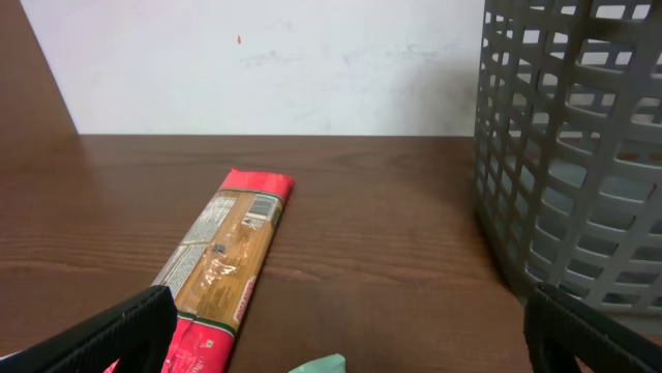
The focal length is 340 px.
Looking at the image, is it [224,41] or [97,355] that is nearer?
[97,355]

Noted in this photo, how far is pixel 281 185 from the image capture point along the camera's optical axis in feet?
1.423

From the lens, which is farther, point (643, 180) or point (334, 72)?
point (334, 72)

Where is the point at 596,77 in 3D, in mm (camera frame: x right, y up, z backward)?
(134, 56, -170)

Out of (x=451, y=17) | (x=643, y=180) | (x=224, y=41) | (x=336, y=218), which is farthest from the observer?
(x=224, y=41)

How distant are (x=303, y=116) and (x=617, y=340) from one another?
1.923ft

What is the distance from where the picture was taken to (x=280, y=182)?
1.431 feet

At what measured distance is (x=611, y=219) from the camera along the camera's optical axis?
0.212 meters

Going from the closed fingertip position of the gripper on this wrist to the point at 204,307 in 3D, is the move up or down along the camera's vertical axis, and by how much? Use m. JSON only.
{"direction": "down", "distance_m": 0.062}

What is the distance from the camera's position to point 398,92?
582 mm

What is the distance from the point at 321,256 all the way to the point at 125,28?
51.9 cm

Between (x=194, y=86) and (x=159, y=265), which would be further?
(x=194, y=86)

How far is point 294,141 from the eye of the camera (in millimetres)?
609

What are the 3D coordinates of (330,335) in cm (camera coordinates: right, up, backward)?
(-0.2, -12.0, -27.3)

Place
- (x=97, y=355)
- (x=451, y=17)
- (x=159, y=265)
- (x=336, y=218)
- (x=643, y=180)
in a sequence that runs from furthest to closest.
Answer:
(x=451, y=17) → (x=336, y=218) → (x=159, y=265) → (x=643, y=180) → (x=97, y=355)

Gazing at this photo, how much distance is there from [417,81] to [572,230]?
1.349 feet

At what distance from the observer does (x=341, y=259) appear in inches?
13.65

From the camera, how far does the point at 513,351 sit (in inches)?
10.06

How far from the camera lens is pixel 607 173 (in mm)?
183

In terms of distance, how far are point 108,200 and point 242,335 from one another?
1.016ft

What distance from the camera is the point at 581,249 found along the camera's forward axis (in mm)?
217

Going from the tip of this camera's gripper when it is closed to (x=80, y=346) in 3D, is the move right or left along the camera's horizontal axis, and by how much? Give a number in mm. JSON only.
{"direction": "left", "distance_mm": 49}

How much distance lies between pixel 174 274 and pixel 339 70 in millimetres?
416

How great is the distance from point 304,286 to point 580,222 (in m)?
0.224

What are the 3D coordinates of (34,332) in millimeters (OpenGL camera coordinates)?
(-252, -122, -281)

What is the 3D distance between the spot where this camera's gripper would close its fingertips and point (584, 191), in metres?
0.183

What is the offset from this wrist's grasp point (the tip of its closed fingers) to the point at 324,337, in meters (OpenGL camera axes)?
(-0.006, -0.087, -0.176)
